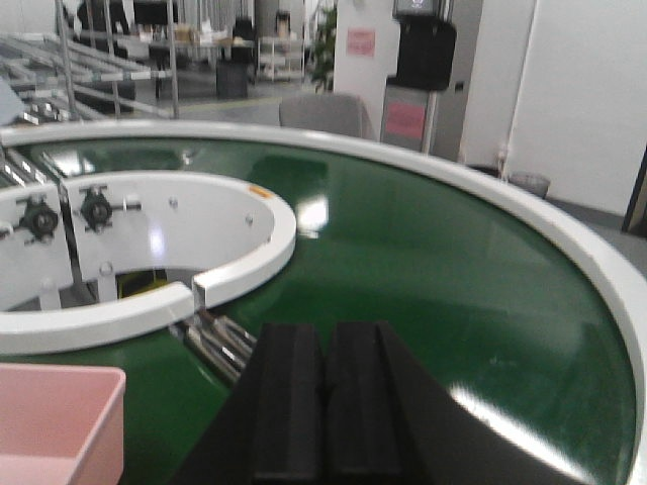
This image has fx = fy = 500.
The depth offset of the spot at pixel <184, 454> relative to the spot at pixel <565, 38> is -242 centimeters.
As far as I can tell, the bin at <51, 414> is 44 centimeters from the camera.
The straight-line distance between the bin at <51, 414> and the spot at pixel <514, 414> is 46 centimeters.
